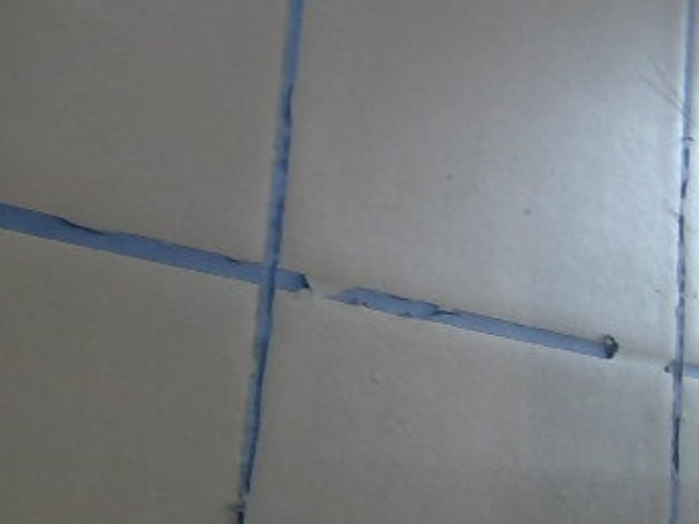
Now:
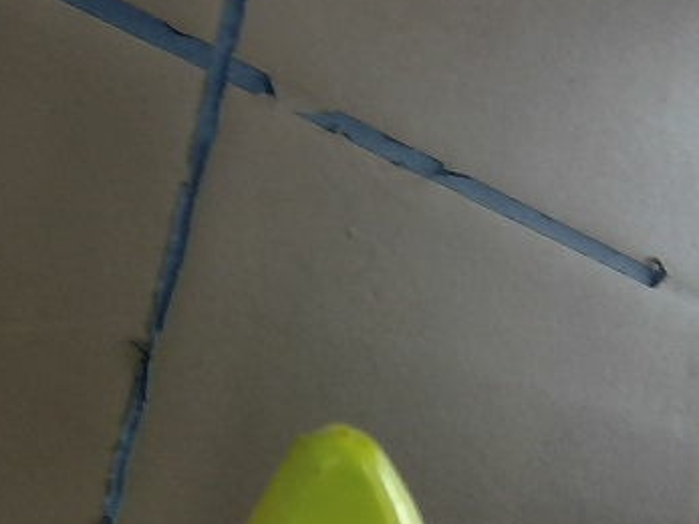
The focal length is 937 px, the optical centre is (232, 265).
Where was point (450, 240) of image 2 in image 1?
[450, 365]
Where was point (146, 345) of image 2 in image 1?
[239, 507]
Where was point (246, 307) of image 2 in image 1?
[309, 458]
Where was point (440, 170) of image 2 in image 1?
[436, 311]
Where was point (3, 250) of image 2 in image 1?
[136, 462]
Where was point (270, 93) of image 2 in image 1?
[307, 288]
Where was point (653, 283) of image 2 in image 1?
[609, 355]
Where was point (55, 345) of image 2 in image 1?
[180, 523]
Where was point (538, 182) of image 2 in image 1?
[511, 299]
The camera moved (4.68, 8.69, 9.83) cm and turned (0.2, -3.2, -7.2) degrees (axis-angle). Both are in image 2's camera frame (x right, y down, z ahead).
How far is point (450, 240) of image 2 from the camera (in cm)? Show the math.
Match in image 1: (450, 365)
Lens distortion: small
Corrected for the turn = (450, 365) rotated by (-0.2, 3.2, 7.2) degrees = (491, 400)
Parallax in y = 400 - 240 = 160 px
Pixels from centre = 400 - 265 = 135 px
Depth = (focal length * move down - pixels from centre * move ahead) / parallax = (937 * 8.69 - 135 * 9.83) / 160 = (8142.53 - 1327.05) / 160 = 6815.48 / 160 = 42.6 cm
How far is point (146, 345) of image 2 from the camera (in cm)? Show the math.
Match in image 1: (239, 507)
Lens distortion: small
Corrected for the turn = (239, 507) rotated by (-0.2, 3.2, 7.2) degrees = (261, 513)
Parallax in y = 513 - 345 = 168 px
Pixels from centre = 513 - 265 = 248 px
Depth = (focal length * move down - pixels from centre * move ahead) / parallax = (937 * 8.69 - 248 * 9.83) / 168 = (8142.53 - 2437.84) / 168 = 5704.69 / 168 = 34.0 cm
